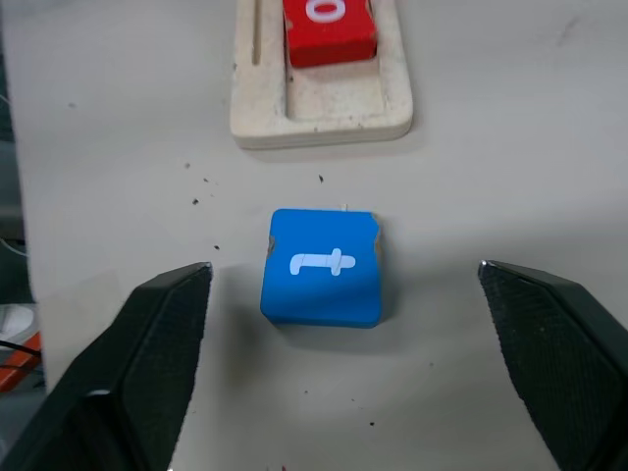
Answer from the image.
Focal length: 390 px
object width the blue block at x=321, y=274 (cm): 3
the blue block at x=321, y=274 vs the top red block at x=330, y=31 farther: top red block
